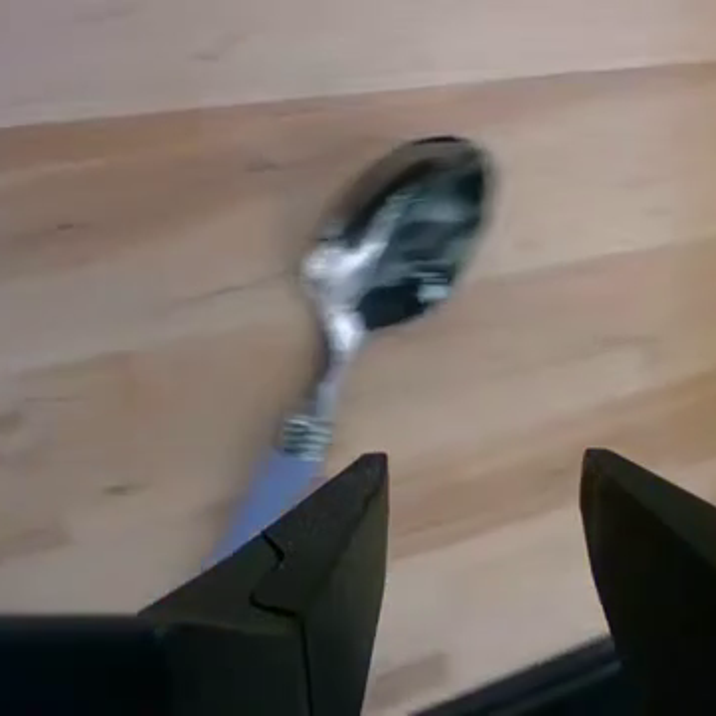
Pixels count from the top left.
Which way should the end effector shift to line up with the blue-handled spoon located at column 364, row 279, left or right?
left
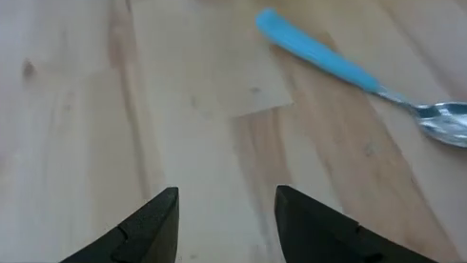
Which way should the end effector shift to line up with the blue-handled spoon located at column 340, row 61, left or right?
right
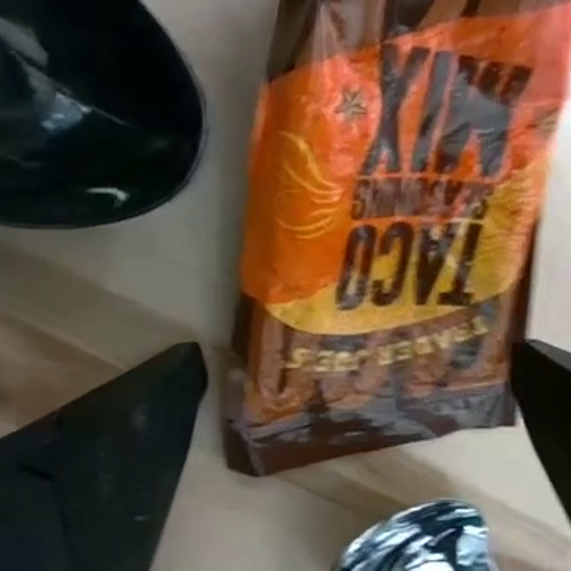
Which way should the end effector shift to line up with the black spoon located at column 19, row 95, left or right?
left
